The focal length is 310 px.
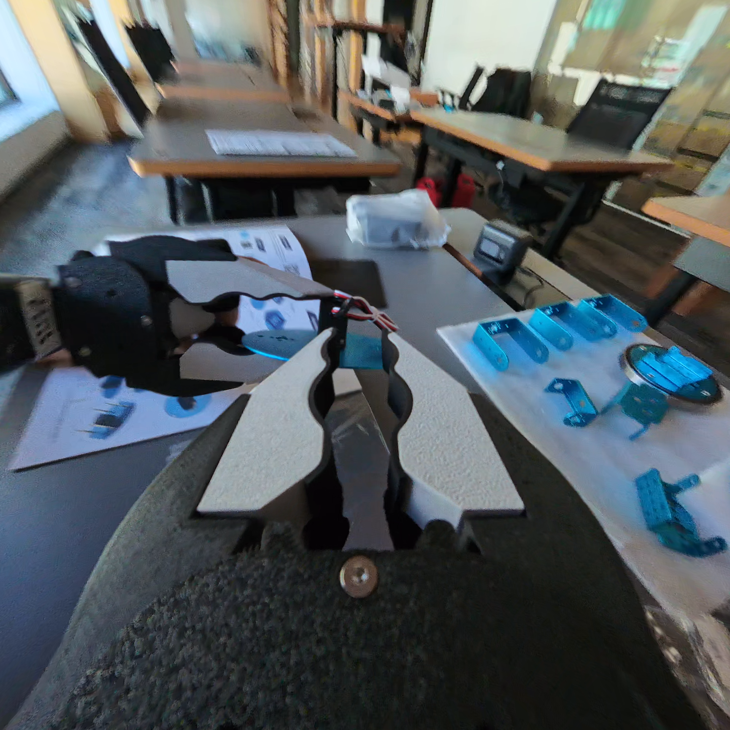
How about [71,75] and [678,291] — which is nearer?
[678,291]

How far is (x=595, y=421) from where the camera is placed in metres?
0.307

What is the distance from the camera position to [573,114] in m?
3.685

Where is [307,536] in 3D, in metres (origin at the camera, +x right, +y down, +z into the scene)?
(-0.041, 0.122, 0.219)

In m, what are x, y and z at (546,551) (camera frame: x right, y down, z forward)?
(0.033, 0.034, 0.056)

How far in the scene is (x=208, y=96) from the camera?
1.580 metres

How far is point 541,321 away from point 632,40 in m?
4.844

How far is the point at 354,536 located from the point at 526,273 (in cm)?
47.9

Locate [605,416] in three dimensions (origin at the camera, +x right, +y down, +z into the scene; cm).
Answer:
(24.6, 5.3, 31.3)

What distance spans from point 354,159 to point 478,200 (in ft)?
8.631

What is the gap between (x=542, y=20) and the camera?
3626mm

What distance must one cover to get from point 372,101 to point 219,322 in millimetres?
3129

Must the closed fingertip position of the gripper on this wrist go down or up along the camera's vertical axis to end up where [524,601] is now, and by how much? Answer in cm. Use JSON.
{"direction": "down", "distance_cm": 5.1}

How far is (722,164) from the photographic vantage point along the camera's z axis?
2.667 m

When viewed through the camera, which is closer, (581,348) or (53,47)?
(581,348)

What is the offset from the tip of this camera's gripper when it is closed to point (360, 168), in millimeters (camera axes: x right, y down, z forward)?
(-14, -595, 799)

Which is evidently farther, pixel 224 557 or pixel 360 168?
pixel 360 168

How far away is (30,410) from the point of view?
0.886ft

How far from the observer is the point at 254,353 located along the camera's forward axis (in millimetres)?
197

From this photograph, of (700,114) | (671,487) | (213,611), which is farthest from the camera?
(700,114)

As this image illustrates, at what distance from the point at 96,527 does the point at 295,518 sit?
0.774 ft

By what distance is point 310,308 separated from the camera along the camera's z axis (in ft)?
1.317

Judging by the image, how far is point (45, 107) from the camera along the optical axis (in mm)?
3032

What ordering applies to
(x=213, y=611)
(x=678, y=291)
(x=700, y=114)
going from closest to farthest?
(x=213, y=611) → (x=678, y=291) → (x=700, y=114)

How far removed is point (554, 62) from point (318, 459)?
5701mm

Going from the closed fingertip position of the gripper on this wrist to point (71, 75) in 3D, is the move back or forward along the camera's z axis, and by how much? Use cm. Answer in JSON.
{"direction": "forward", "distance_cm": 286.7}

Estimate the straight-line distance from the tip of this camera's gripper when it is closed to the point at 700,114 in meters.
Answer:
4.559
